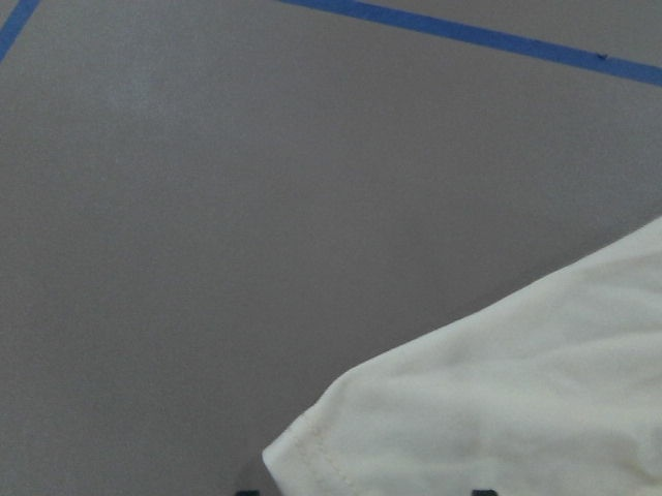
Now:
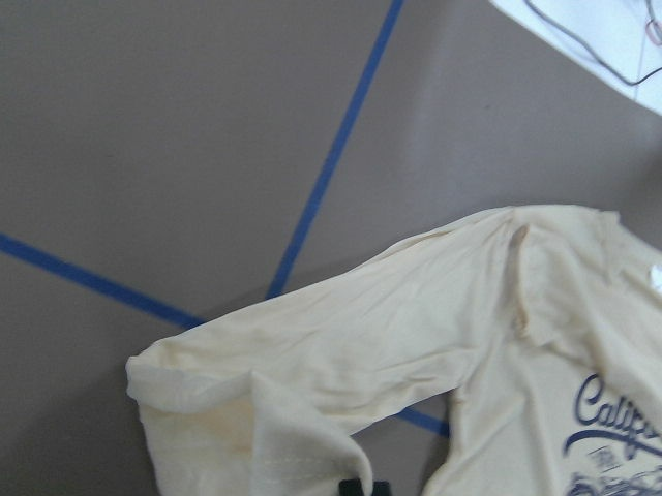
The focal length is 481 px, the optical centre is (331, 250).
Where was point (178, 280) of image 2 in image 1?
out of view
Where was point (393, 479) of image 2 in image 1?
out of view
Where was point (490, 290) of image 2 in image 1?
out of view
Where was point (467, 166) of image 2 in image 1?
out of view
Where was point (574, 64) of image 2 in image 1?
out of view
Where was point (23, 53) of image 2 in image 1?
out of view
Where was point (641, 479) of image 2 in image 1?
out of view
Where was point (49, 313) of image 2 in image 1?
[617, 122]
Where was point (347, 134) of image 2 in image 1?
out of view
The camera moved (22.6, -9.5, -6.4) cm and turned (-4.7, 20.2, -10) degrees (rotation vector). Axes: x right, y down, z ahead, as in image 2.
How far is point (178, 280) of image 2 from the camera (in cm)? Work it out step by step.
Match in image 1: out of view, so can't triangulate
Depth ≈ 32.5 cm
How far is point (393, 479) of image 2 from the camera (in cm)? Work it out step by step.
Match in image 1: out of view, so can't triangulate
Depth ≈ 34.9 cm
